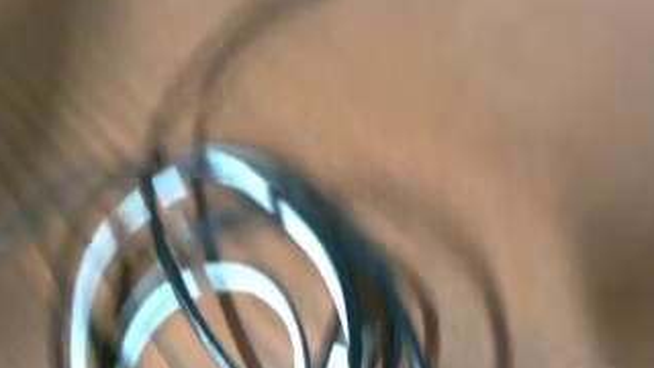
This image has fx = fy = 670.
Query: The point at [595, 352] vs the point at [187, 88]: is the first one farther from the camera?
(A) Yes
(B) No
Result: (B) No
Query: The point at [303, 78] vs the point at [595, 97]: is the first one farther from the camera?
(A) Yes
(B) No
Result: (A) Yes
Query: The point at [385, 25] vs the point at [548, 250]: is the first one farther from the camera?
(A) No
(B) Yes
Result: (B) Yes
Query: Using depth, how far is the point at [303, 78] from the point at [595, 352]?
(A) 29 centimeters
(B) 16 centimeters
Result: (B) 16 centimeters
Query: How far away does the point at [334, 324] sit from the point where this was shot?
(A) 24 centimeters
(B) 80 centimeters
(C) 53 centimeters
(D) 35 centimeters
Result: (A) 24 centimeters
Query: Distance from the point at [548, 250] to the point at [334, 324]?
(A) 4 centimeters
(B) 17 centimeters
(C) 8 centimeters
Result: (C) 8 centimeters
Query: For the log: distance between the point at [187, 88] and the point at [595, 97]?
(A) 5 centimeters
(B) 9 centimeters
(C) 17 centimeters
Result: (C) 17 centimeters
